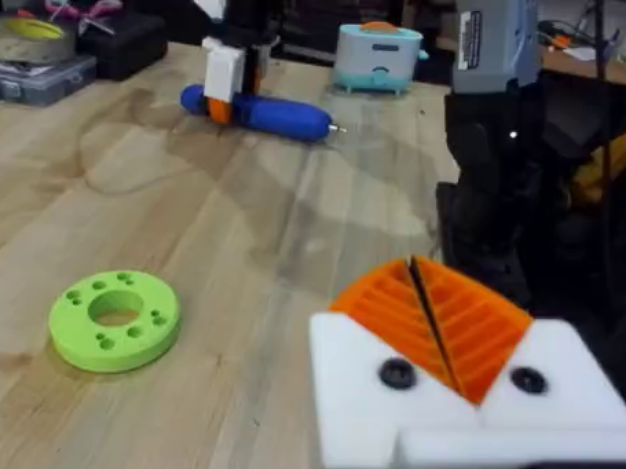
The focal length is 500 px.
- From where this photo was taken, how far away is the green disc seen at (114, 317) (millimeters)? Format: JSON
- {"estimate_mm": 372}
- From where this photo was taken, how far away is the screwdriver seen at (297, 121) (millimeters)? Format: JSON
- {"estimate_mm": 631}
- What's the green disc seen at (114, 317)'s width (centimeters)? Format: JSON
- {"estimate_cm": 8.4}
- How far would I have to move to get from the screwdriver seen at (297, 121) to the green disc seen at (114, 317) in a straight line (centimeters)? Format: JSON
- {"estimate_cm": 36.3}
